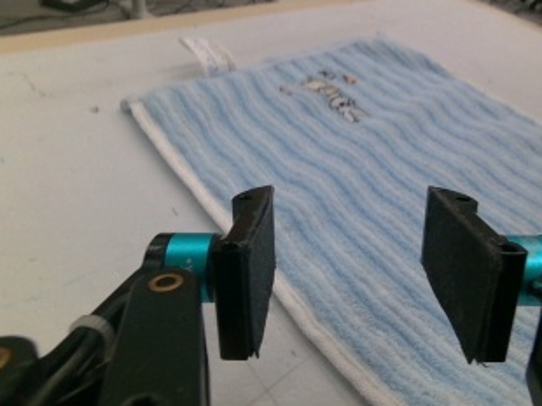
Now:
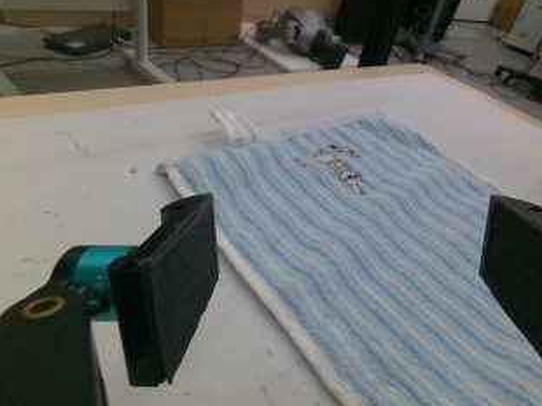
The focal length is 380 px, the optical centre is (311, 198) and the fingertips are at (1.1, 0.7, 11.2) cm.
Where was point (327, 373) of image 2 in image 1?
[305, 318]
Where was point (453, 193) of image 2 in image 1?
[462, 116]
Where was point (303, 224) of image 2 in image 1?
[285, 157]
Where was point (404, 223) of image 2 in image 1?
[403, 150]
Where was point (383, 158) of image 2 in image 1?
[382, 83]
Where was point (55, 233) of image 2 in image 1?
[1, 180]
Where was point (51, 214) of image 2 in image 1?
out of view
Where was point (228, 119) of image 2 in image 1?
[200, 47]
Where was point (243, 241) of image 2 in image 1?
[214, 177]
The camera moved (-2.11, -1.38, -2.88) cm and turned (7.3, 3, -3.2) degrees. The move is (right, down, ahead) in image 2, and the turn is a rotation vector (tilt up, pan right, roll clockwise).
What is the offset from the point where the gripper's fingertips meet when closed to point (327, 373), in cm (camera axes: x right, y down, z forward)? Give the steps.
Same point in image 1: (305, 318)
Lens distortion: small
Without the rotation = (305, 318) rotated by (-7.3, -3, 3.2) degrees = (276, 373)
Parallax in x = 276 − 327 = -51 px
Pixels from centre = 276 − 311 = -35 px
Depth = (focal length × move right − pixels from centre × move ahead) / parallax = (380 × (-2.11) − (-35) × (-2.88)) / (-51) = (-801.8 − 100.8) / (-51) = -902.6 / (-51) = 17.7 cm
Right of the camera = (x − centre x) × depth / focal length = (327 − 311) × 17.7 / 380 = 0.7 cm
Down from the camera = (y − centre y) × depth / focal length = (373 − 198) × 17.7 / 380 = 8.2 cm
Offset = (right, down, depth) − fingertips = (0.7, 8.2, 17.7) − (1.1, 0.7, 11.2) = (-0.4, 7.5, 6.5) cm
Is that point where the fingertips would close? no
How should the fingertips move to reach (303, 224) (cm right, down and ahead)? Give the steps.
Same point in image 1: (285, 157)
Lens distortion: small
Without the rotation = (285, 157) rotated by (-7.3, -3, 3.2) degrees = (266, 204)
Parallax in x = 266 − 303 = -37 px
Pixels from centre = 266 − 311 = -45 px
Depth = (focal length × move right − pixels from centre × move ahead) / parallax = (380 × (-2.11) − (-45) × (-2.88)) / (-37) = (-801.8 − 129.6) / (-37) = -931.4 / (-37) = 25.2 cm
Right of the camera = (x − centre x) × depth / focal length = (303 − 311) × 25.2 / 380 = -0.5 cm
Down from the camera = (y − centre y) × depth / focal length = (224 − 198) × 25.2 / 380 = 1.7 cm
Offset = (right, down, depth) − fingertips = (-0.5, 1.7, 25.2) − (1.1, 0.7, 11.2) = (-1.6, 1.0, 14.0) cm
Is that point where the fingertips would close? no
